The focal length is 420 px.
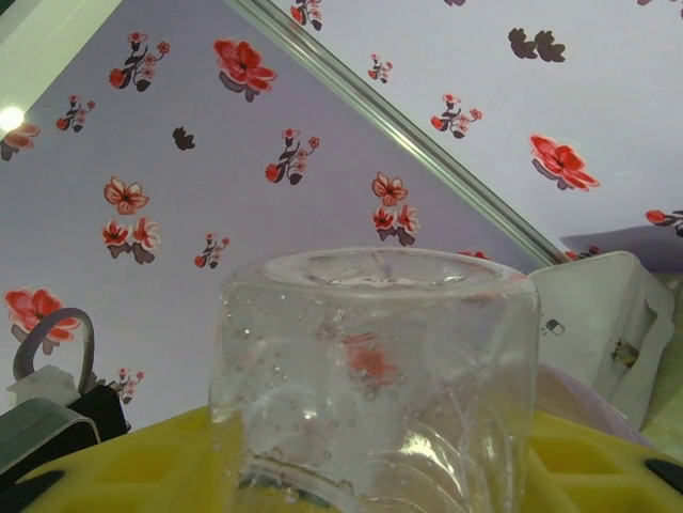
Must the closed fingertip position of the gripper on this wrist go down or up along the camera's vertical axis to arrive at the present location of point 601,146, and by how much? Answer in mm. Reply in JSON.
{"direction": "up", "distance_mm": 177}

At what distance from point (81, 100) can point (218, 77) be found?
0.222 m

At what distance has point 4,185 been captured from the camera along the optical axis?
646 mm

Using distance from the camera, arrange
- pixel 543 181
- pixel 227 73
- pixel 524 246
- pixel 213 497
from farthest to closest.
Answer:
1. pixel 524 246
2. pixel 227 73
3. pixel 543 181
4. pixel 213 497

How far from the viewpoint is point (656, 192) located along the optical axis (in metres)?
0.527

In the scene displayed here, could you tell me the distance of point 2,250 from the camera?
2.113ft

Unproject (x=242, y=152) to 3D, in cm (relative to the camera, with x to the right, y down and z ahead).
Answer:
(-17.7, -18.3, 72.4)

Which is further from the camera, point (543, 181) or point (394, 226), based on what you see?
point (394, 226)

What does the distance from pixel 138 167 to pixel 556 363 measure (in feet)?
2.326

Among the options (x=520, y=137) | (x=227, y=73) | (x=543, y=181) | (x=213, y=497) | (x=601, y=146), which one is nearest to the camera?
(x=213, y=497)

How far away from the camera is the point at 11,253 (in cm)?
64.6

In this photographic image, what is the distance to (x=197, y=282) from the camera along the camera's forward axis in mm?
707

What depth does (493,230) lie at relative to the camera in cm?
82.3

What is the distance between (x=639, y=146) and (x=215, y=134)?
24.47 inches

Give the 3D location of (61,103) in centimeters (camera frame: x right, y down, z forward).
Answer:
(-45.7, -24.9, 66.3)

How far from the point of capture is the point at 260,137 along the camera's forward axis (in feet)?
2.396

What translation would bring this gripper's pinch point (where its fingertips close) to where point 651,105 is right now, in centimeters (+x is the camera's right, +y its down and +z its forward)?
(32.2, -19.7, 34.0)

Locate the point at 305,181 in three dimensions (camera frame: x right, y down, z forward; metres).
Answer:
(-0.070, -0.136, 0.747)

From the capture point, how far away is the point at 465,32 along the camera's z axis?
0.508 m

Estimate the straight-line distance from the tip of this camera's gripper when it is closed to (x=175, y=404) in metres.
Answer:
0.700

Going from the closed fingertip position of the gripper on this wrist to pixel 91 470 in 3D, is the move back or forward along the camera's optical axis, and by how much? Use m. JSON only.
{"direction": "back", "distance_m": 0.029}

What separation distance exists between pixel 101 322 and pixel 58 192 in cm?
22.0

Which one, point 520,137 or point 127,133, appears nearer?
point 520,137

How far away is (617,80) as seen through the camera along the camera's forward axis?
434 millimetres

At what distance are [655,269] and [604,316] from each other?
0.675 ft

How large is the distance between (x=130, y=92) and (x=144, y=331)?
0.399 metres
